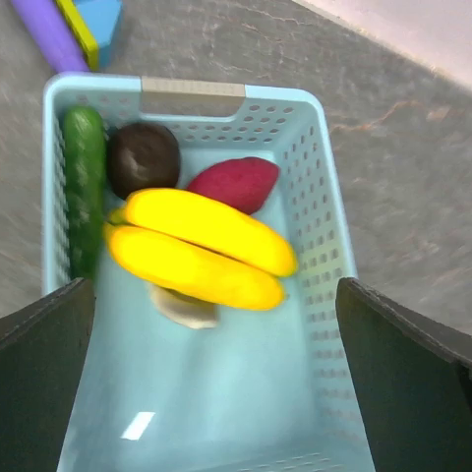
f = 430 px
Straight-line range from the fingertips to the green cucumber seen at (84, 128): 0.202 m.
